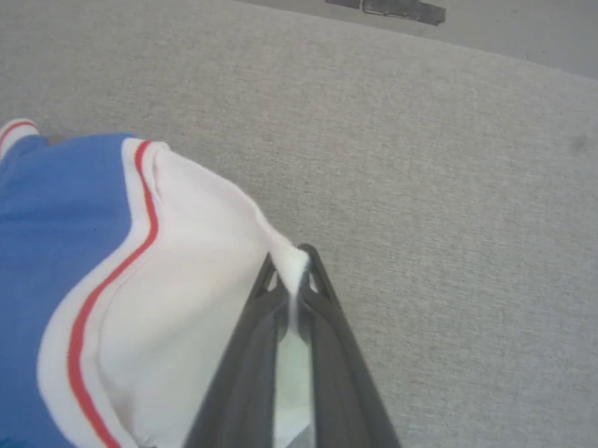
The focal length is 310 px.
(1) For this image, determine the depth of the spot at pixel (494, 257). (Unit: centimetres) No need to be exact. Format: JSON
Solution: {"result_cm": 18}
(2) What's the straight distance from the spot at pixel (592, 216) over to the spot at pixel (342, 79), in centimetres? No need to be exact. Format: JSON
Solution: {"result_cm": 17}
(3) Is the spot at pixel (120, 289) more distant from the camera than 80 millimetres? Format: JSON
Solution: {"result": true}
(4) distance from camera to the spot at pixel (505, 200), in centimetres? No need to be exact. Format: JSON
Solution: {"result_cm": 19}
